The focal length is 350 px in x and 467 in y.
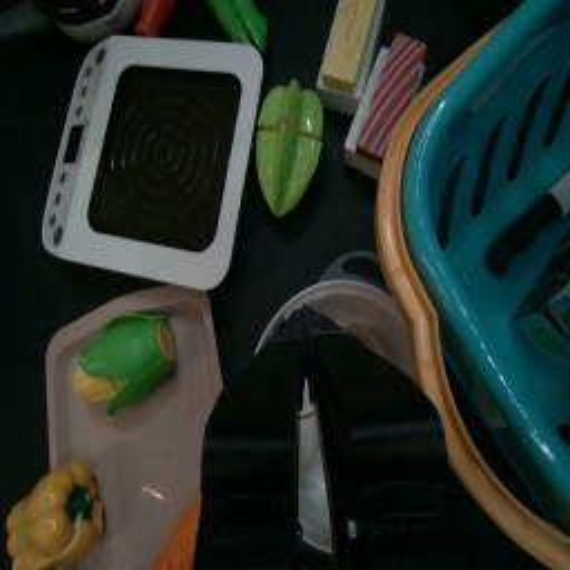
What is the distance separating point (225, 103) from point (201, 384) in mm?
157

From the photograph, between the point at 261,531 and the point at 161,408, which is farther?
the point at 161,408

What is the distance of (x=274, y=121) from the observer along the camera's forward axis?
243 millimetres

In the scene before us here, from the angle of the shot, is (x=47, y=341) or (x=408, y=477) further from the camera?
(x=47, y=341)

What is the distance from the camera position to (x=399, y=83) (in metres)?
0.237

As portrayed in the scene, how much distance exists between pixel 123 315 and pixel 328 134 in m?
0.185

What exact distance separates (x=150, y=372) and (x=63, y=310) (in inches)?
4.19

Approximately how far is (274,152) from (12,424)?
0.860 ft

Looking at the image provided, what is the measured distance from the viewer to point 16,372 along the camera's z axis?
0.284 metres

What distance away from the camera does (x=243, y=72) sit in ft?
0.843

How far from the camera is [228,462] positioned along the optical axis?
0.071m

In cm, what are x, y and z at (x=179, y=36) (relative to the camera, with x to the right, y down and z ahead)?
(-9.8, -16.8, 31.6)

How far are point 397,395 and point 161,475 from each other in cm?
22.2

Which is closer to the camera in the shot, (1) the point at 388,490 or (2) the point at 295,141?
(1) the point at 388,490

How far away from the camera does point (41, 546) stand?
0.218 meters

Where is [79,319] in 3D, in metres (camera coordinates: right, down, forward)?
(-0.169, 0.022, 0.283)

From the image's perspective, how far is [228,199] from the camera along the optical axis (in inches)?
9.68

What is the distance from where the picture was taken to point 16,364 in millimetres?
285

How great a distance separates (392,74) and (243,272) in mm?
149

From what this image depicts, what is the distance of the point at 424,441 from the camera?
7.1 centimetres

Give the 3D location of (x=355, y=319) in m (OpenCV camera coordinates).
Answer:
(0.045, 0.018, 0.229)
